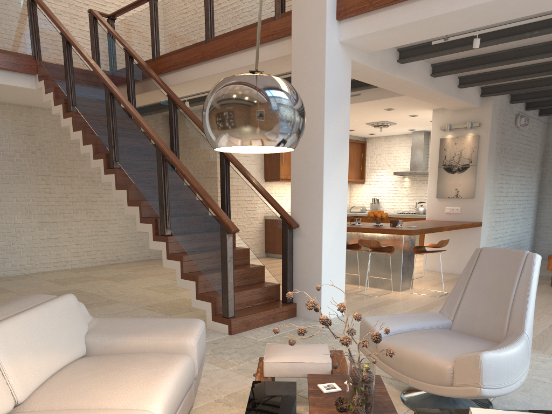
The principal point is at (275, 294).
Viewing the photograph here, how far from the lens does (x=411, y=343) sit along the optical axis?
2.99m

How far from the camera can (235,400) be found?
10.4 ft

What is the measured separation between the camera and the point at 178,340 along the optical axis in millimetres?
2933

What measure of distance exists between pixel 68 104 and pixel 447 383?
19.5 ft

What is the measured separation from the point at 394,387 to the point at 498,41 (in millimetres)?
3839

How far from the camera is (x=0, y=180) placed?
7848 millimetres

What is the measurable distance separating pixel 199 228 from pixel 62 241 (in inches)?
199

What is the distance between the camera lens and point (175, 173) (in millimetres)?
4948

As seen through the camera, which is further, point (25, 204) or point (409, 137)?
point (409, 137)

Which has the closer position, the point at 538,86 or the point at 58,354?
the point at 58,354

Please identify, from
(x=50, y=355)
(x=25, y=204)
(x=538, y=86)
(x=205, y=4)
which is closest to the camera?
(x=50, y=355)

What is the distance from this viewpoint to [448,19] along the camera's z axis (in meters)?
4.11

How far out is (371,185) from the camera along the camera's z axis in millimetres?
12210

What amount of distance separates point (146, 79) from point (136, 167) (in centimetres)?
188

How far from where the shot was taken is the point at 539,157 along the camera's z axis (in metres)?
9.80

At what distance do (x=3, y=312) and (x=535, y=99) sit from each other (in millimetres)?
8460

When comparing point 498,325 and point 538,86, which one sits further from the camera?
point 538,86

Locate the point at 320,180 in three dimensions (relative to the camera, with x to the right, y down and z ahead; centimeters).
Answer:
(46, -118, 487)

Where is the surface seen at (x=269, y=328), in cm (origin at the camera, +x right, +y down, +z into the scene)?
(-7, 35, 490)

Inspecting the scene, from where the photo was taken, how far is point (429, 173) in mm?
8338

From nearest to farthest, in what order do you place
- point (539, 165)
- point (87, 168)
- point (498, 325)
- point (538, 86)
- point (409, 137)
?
point (498, 325)
point (538, 86)
point (87, 168)
point (539, 165)
point (409, 137)

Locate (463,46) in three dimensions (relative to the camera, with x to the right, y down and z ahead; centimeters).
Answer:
(201, -266, 503)

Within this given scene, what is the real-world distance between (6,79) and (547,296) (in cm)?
800
